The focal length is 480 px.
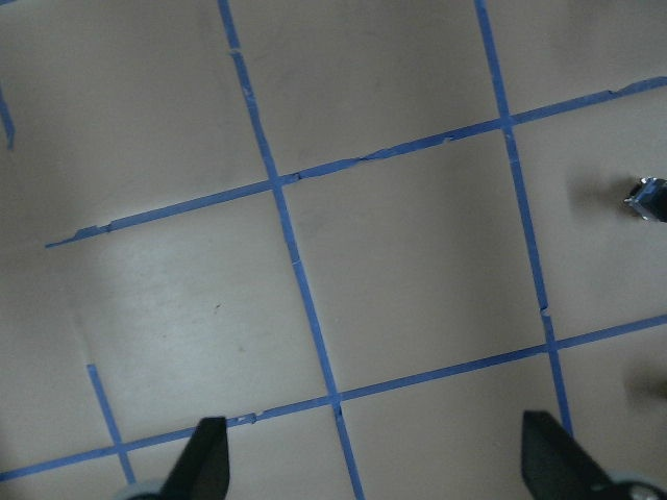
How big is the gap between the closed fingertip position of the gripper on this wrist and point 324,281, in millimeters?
348

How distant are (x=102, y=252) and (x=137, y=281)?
1.81 inches

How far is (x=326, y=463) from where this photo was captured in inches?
21.23

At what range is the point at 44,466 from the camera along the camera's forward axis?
54.4cm

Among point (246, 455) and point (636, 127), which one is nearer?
point (636, 127)

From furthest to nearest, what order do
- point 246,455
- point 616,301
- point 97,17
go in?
point 246,455 → point 616,301 → point 97,17

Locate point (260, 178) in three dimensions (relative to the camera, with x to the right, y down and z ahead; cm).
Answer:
(-7.7, -7.2, 49.0)

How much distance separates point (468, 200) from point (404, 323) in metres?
0.143

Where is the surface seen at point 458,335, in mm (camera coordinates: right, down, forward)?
(130, 91, 514)

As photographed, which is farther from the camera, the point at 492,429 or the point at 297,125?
the point at 492,429

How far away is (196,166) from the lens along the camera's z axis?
48.9 centimetres

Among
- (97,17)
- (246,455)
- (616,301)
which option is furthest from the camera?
(246,455)

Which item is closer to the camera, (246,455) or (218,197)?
(218,197)

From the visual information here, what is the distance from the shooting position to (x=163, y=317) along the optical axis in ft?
1.689

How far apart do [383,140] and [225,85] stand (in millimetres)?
164

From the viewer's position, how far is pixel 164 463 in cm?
54.1

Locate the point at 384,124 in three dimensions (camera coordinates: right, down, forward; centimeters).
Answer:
(4.8, -12.5, 48.1)

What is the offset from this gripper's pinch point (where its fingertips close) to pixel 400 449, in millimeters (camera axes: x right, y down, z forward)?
(60, 163, 375)

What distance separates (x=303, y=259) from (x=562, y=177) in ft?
0.899

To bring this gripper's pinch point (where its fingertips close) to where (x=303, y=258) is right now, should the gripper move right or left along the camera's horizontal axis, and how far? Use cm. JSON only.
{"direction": "left", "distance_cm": 4.5}

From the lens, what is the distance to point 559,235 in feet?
1.628

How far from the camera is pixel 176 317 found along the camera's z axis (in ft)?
1.688

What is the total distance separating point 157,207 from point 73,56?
166mm

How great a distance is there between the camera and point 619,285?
1.652ft

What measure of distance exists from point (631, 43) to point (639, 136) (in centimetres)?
9.0

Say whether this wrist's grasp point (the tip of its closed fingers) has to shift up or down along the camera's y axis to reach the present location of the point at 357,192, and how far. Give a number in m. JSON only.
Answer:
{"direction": "up", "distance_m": 0.116}

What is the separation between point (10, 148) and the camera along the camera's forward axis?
0.489 metres
